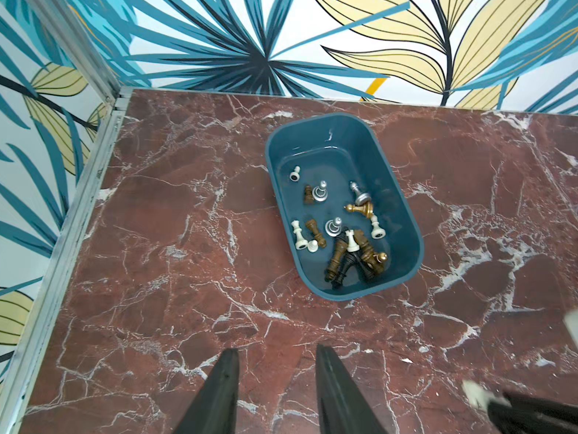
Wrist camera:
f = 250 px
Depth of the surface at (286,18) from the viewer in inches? It's roughly 14.8 inches from the lens.
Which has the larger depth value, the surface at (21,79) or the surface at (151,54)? The surface at (151,54), I'd say.
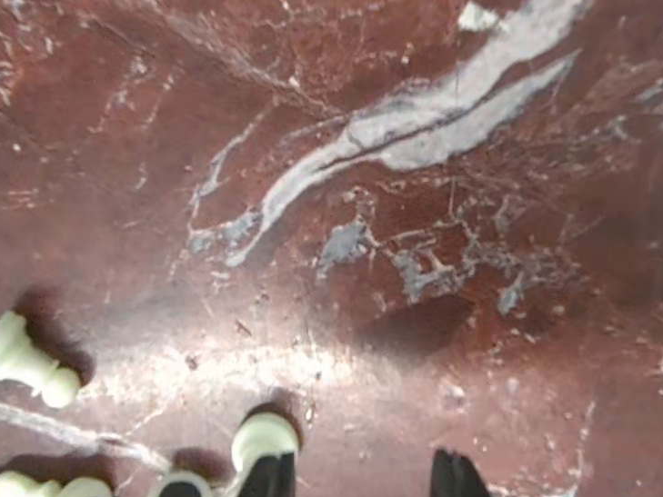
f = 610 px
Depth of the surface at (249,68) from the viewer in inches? It's roughly 5.4 inches from the lens.
